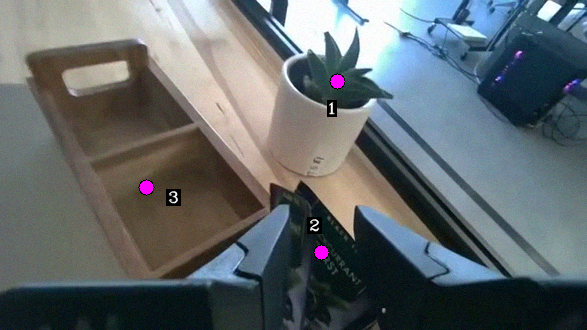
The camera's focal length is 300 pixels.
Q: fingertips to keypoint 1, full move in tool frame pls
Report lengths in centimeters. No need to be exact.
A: 2 cm right; 4 cm up; 13 cm forward
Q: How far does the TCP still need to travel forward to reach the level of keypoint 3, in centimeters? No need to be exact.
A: 8 cm
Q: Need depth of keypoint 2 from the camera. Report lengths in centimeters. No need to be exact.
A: 13 cm
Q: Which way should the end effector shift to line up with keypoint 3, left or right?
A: left
